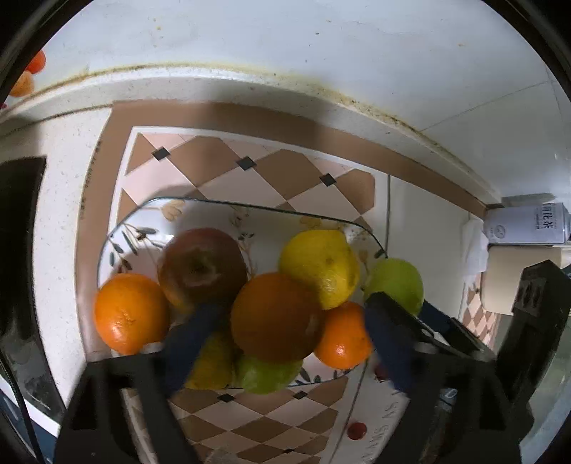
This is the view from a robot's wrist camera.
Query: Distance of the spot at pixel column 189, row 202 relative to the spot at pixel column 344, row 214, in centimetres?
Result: Around 14.7 cm.
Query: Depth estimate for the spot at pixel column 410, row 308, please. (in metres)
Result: The spot at pixel column 410, row 308 sits about 0.145 m away.
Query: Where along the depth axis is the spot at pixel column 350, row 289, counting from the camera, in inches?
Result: Maybe 5.8 in.
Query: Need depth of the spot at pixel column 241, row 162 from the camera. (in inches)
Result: 7.3 in or so.
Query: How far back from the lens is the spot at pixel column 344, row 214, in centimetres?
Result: Its depth is about 21.7 cm.
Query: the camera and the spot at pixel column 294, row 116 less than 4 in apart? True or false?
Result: False
